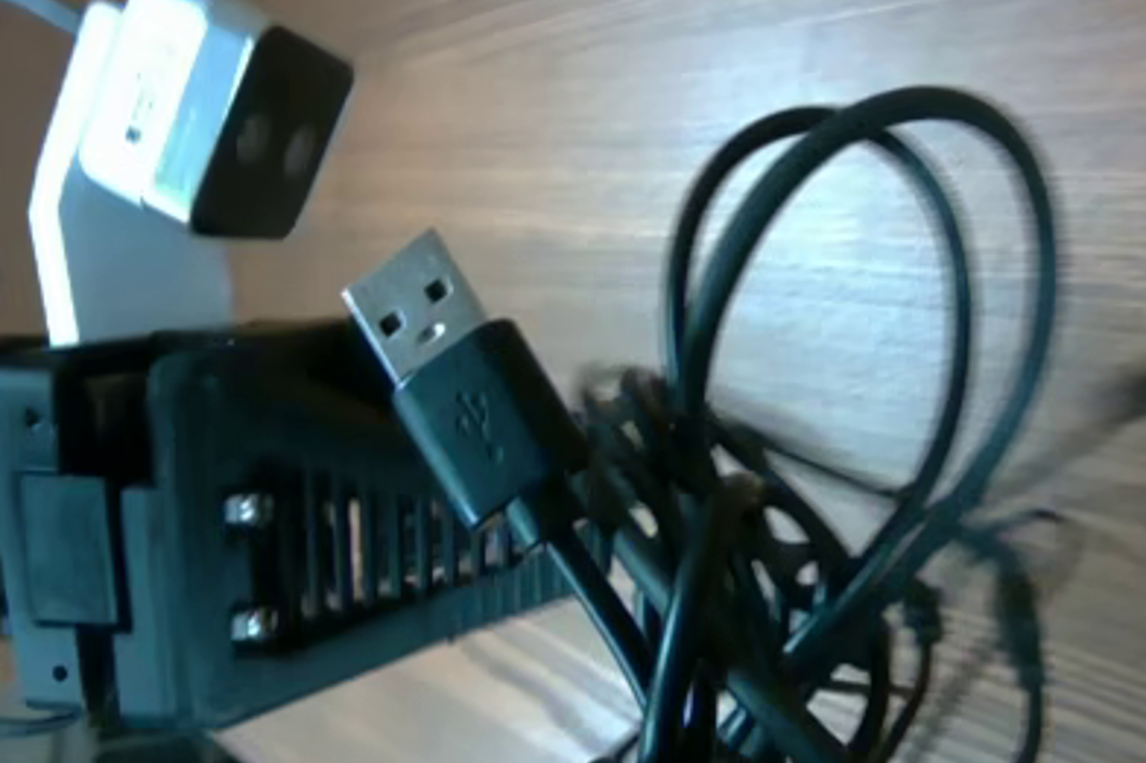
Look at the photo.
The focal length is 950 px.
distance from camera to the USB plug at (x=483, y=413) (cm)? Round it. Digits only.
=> 11
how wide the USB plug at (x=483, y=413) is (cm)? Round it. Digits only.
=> 2
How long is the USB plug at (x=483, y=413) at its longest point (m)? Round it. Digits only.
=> 0.04
